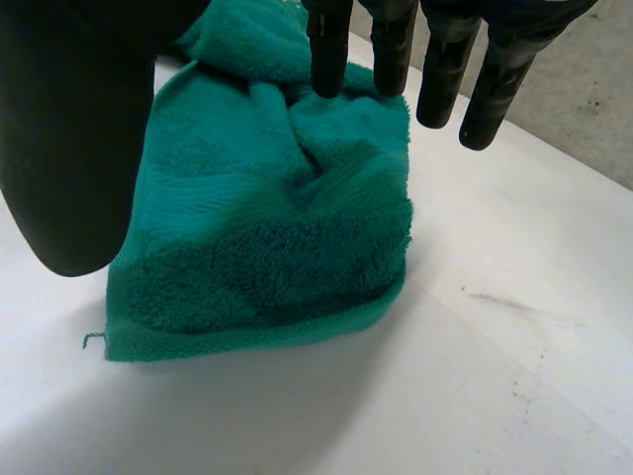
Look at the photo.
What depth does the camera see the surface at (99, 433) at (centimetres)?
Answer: 11.5
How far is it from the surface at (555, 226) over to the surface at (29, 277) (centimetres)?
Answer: 36.8
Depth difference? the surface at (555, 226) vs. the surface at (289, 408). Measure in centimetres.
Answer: 20.4
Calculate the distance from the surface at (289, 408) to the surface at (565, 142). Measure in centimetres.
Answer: 64.8
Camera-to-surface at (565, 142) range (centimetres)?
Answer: 59.9
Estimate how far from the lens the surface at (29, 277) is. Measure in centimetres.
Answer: 15.2
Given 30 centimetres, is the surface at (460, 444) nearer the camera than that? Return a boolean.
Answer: true
